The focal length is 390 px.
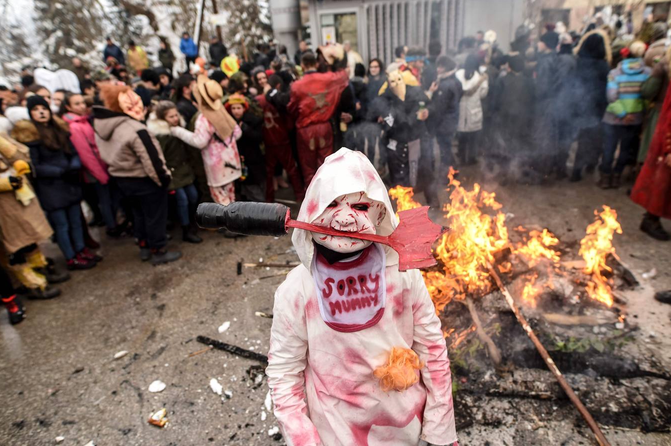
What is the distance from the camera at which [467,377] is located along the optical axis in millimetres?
3212

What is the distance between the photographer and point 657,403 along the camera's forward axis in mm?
2893

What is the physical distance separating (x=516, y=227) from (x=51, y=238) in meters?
7.60

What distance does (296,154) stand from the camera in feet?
24.1

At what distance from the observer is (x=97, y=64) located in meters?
20.1

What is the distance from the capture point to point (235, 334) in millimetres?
4173

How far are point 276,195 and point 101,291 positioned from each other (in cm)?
359

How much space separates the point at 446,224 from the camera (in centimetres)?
528

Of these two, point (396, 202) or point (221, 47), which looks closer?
point (396, 202)

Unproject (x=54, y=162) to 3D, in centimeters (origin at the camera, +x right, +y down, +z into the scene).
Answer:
(-370, -79, 517)

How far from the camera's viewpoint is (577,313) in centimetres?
378

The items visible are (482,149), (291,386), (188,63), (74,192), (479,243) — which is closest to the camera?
(291,386)

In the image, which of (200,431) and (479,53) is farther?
(479,53)

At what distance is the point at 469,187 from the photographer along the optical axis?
722 centimetres

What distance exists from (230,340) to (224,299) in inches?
31.8

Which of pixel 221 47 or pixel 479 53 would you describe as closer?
pixel 479 53

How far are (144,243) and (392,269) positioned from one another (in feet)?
16.9

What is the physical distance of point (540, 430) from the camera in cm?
282

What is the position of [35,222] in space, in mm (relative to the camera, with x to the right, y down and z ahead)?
(-3736, -6, 4879)

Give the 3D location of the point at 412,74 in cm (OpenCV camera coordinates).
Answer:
(126, -243, 641)

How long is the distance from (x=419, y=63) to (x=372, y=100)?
5.14 feet

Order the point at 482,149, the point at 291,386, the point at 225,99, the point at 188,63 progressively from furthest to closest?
the point at 188,63
the point at 482,149
the point at 225,99
the point at 291,386

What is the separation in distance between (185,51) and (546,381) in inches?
572
